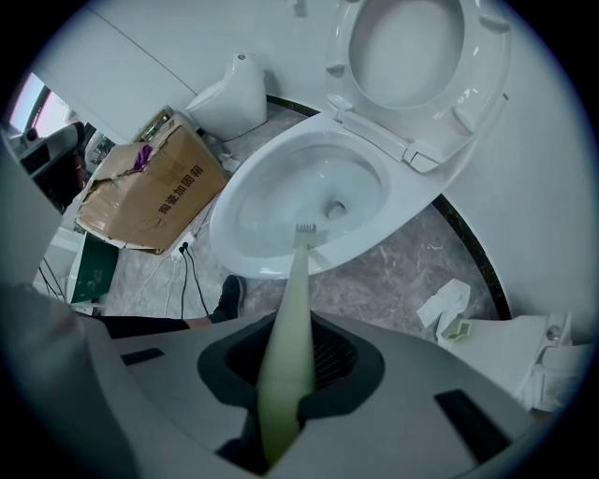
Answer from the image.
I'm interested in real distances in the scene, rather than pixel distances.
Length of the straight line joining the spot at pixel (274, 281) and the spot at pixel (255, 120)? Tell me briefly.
Somewhere around 1252 mm.
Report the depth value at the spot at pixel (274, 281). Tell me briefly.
Roughly 627 mm.
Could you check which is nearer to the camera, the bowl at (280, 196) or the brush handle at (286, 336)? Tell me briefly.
Going with the brush handle.
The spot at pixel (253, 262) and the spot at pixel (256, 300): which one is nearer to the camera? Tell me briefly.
The spot at pixel (253, 262) is nearer the lens.
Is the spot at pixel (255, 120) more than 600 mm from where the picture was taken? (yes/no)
yes
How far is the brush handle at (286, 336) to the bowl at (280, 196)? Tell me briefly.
It comes to 392 mm.
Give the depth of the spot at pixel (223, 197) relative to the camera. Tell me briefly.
297 mm.
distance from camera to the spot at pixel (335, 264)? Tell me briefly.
Roughly 216 mm from the viewpoint.
